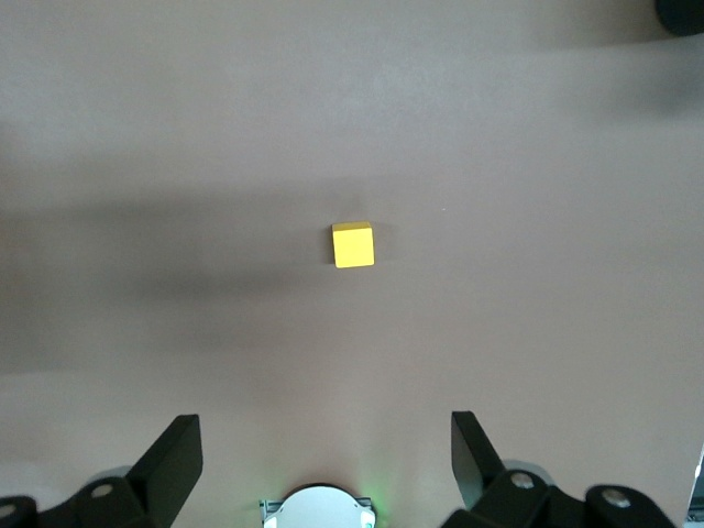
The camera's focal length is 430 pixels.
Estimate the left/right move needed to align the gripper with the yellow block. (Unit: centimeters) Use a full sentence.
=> Compared with the fingertips, the yellow block sits off to the side by 1.2 centimetres to the right.
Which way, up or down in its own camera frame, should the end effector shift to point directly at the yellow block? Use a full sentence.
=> In the wrist camera frame, the gripper points at the yellow block by going up.
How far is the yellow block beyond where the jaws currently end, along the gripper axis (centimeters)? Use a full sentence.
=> Looking down the gripper's axis, the fingertips are behind the yellow block by 38.3 centimetres.
